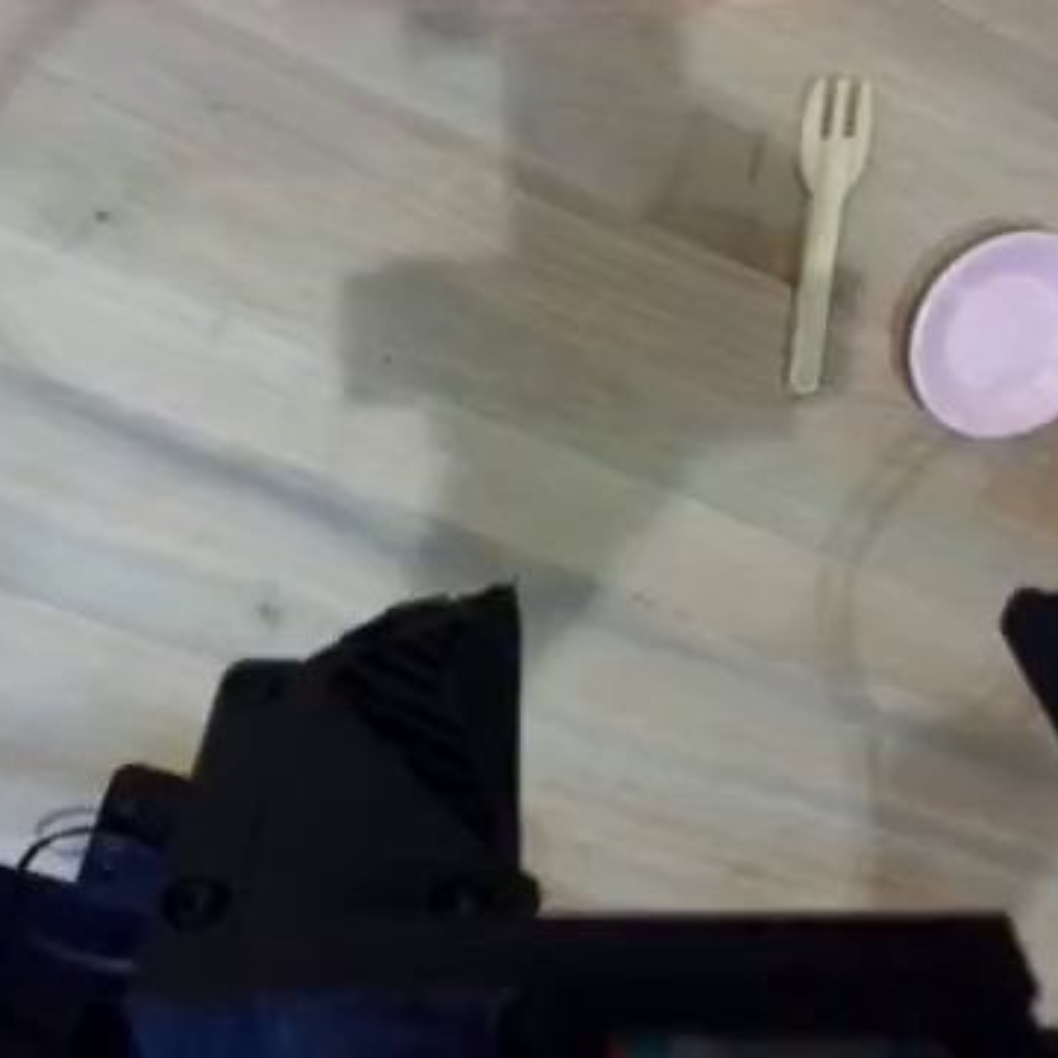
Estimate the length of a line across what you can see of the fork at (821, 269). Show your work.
Physical size ≈ 11.5 cm
Endpoints: (807, 396), (843, 75)
Size in pixels = √((843 − 807)² + (396 − 75)²) = 323 px
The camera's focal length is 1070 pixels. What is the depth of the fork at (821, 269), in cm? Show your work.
Distance = focal length × physical size / size in pixels = 1070 × 11.5 / 323 = 38.1 cm
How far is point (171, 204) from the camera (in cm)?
37.4
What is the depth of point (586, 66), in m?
0.37
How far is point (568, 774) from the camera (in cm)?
48.3
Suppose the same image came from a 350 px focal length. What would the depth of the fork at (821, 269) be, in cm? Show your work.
Distance = focal length × physical size / size in pixels = 350 × 11.5 / 323 = 12.5 cm
